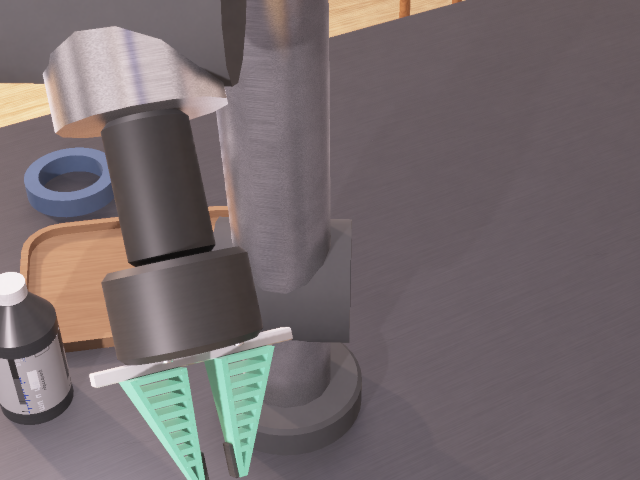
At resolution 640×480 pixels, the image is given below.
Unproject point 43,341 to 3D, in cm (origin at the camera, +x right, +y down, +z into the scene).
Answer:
(-24.4, 9.0, 91.2)

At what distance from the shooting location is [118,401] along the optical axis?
0.984 meters

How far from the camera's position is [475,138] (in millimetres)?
1330

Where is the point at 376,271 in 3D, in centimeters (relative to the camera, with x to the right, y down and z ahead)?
(6.2, 3.4, 112.8)

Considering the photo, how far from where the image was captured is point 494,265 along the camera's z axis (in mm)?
1135

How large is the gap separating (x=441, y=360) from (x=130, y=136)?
621 millimetres

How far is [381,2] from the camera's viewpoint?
3450mm

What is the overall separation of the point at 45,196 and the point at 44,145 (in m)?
0.148

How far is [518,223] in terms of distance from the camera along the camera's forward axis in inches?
46.95

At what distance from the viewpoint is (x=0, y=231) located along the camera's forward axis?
1.187m

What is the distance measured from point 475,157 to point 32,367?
0.627m

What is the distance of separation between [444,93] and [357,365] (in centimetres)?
56.3

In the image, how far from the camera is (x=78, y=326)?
1.060 m

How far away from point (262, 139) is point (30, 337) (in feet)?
1.083

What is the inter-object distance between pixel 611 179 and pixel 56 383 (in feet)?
2.307

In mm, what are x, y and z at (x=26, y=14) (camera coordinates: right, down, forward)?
(-125, -96, 439)

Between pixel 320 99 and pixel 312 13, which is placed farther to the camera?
pixel 320 99

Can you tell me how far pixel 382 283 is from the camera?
1.113 metres

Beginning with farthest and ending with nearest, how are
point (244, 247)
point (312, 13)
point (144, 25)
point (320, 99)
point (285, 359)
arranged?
point (285, 359) > point (244, 247) > point (320, 99) > point (312, 13) > point (144, 25)

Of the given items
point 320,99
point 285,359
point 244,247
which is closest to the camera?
point 320,99

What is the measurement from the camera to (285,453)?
92.6cm

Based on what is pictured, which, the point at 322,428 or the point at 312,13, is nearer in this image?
the point at 312,13

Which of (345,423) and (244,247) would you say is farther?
(345,423)
